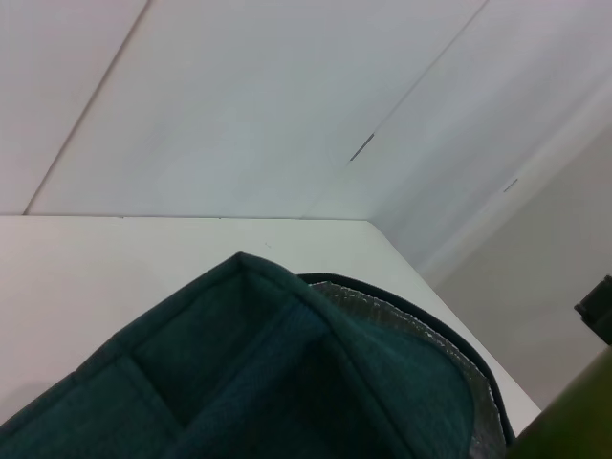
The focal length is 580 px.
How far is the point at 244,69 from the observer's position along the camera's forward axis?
464 mm

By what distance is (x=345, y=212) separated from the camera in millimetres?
848

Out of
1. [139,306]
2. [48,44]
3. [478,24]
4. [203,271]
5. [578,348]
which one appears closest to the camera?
[48,44]

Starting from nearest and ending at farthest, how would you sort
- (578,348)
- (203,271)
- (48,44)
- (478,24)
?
(48,44)
(203,271)
(478,24)
(578,348)

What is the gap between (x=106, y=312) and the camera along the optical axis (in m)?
0.426

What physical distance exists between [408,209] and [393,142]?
11.11 inches

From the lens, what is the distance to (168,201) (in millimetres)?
544

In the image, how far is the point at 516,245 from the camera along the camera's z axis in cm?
164.3

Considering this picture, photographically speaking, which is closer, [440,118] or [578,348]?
[440,118]

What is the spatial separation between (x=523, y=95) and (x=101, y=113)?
2.362ft

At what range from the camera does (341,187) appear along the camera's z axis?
2.515 ft

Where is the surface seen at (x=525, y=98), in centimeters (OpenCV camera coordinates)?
(36.2, -21.4, 94.4)

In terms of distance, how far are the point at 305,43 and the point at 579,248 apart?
4.415 feet

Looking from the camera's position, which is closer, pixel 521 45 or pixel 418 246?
pixel 521 45

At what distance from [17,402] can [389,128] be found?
1.711ft

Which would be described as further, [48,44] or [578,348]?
[578,348]

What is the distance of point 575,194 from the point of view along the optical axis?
158.0cm

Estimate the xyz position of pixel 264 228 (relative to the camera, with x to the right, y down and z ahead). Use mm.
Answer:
(-42, -5, 682)

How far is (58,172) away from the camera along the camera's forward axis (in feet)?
1.408

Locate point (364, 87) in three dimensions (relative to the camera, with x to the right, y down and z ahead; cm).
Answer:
(6.7, -14.9, 60.1)

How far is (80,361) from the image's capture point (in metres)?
0.380

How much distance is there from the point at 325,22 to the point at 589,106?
96.0 centimetres

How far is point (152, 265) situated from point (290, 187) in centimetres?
22.6
